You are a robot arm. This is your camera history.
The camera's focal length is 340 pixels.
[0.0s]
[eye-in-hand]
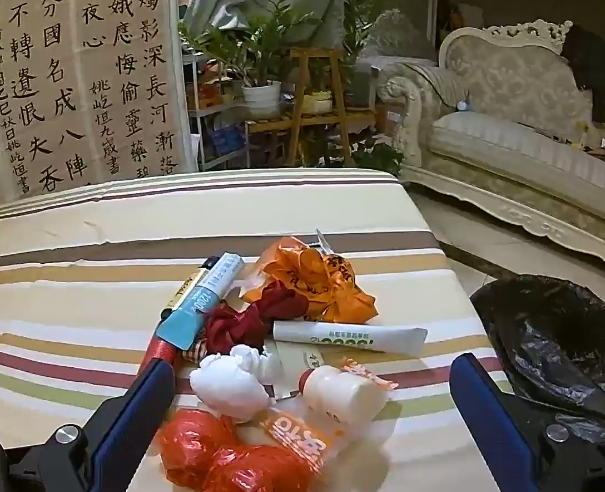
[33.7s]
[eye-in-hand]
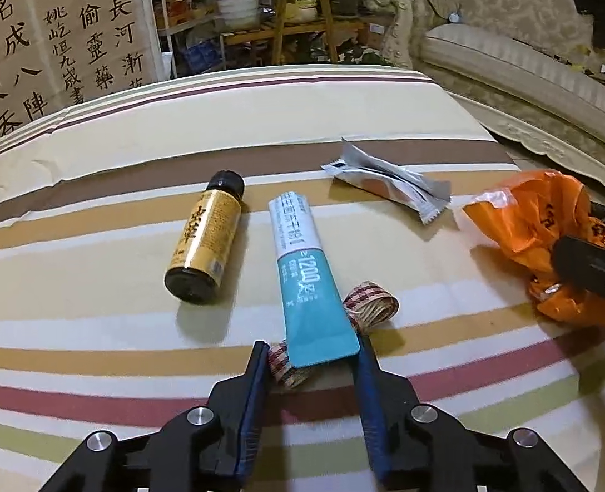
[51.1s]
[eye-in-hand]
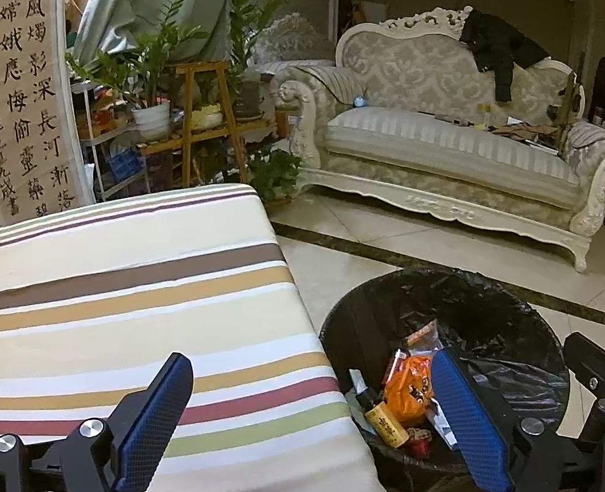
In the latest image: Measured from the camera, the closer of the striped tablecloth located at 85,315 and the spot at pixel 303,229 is the striped tablecloth located at 85,315.
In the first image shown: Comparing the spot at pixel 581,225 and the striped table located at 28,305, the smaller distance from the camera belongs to the striped table located at 28,305.
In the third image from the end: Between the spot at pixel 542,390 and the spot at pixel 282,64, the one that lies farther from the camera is the spot at pixel 282,64.
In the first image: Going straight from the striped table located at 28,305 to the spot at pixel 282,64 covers 131.8 centimetres.
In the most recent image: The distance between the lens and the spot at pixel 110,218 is 38.5 centimetres.
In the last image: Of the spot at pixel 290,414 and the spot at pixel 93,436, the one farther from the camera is the spot at pixel 290,414.
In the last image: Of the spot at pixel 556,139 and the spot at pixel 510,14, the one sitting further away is the spot at pixel 510,14.
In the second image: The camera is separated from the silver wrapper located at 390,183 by 17.1 centimetres.
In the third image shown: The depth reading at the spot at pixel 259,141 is 263.0 centimetres.
